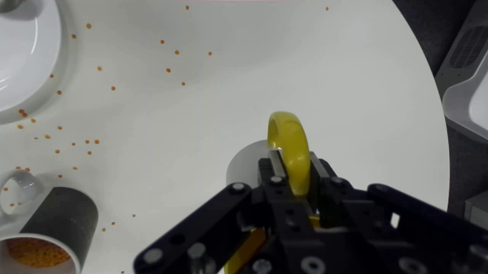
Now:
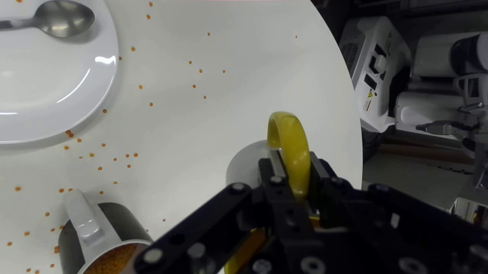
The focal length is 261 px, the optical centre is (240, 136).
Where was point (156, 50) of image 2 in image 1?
[117, 26]
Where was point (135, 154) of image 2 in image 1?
[96, 141]
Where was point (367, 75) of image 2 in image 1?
out of view
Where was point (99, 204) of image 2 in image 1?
[53, 188]
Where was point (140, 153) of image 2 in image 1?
[102, 140]
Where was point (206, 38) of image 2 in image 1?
[185, 13]
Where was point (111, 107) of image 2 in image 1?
[66, 88]
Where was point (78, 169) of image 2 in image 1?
[33, 150]
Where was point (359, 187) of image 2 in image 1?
hidden
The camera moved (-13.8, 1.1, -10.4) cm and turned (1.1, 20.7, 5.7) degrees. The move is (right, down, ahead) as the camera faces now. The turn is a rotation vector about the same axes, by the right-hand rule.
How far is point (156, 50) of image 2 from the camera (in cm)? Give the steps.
In image 1: (117, 26)
Lens distortion: small
With the camera's turn undone = (117, 26) rotated by (-1.1, -20.7, -5.7) degrees = (-43, 21)
Parallax in x = -43 - 156 = -199 px
Pixels from centre = -43 - 240 = -283 px
Depth = (focal length * move right - pixels from centre * move ahead) / parallax = (261 * (-13.8) - (-283) * (-10.4)) / (-199) = (-3601.8 - 2943.2) / (-199) = -6545 / (-199) = 32.9 cm
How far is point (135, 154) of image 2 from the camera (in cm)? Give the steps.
In image 1: (96, 141)
Lens distortion: small
With the camera's turn undone = (96, 141) rotated by (-1.1, -20.7, -5.7) degrees = (-64, 174)
Parallax in x = -64 - 135 = -199 px
Pixels from centre = -64 - 240 = -304 px
Depth = (focal length * move right - pixels from centre * move ahead) / parallax = (261 * (-13.8) - (-304) * (-10.4)) / (-199) = (-3601.8 - 3161.6) / (-199) = -6763.4 / (-199) = 34.0 cm
